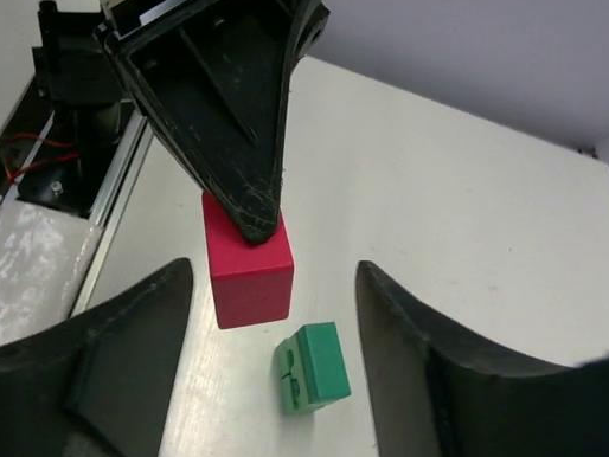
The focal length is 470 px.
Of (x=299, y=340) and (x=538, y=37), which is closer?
(x=299, y=340)

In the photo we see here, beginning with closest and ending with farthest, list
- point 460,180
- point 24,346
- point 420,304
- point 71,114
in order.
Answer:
1. point 24,346
2. point 420,304
3. point 71,114
4. point 460,180

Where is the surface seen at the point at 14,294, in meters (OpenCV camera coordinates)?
(-0.245, 0.056, 0.385)

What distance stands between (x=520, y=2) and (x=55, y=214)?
640mm

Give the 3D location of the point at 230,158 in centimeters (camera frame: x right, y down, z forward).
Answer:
(-2.7, -2.6, 16.7)

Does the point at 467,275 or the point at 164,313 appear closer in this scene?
the point at 164,313

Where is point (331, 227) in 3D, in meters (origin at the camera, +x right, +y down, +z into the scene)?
(0.030, -0.001, 0.532)

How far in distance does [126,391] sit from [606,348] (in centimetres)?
64.5

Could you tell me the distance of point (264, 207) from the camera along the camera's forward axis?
0.168 m

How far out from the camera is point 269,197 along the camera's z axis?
168mm

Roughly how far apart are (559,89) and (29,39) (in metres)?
0.763

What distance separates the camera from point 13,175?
0.435 m

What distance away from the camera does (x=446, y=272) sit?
0.555 m

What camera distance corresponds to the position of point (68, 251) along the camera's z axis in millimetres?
416

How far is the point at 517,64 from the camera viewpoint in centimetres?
71.1

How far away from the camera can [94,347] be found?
79 mm

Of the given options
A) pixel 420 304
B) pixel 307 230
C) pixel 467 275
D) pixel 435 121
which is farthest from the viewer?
pixel 435 121

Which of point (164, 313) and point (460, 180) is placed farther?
point (460, 180)

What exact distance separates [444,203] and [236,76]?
489mm

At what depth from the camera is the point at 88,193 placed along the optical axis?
0.449 metres

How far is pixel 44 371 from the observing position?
63mm

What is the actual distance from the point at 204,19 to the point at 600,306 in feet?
2.103

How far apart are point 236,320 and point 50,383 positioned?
4.90 inches
